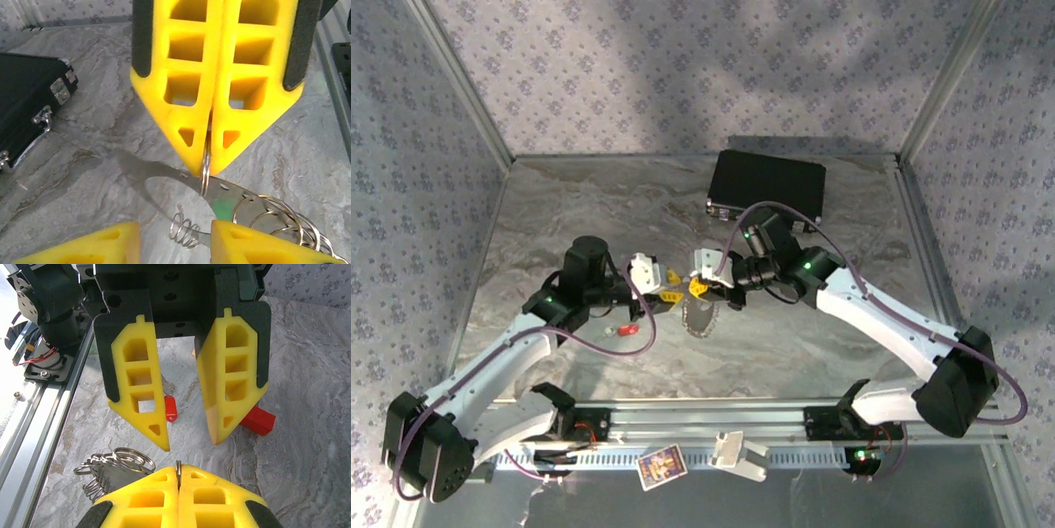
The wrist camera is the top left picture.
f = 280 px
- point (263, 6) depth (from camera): 8.2 centimetres
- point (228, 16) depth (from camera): 7.8 centimetres
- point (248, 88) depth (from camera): 9.0 centimetres
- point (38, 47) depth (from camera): 66.1 centimetres
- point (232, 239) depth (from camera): 7.6 centimetres
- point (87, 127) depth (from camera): 45.2 centimetres
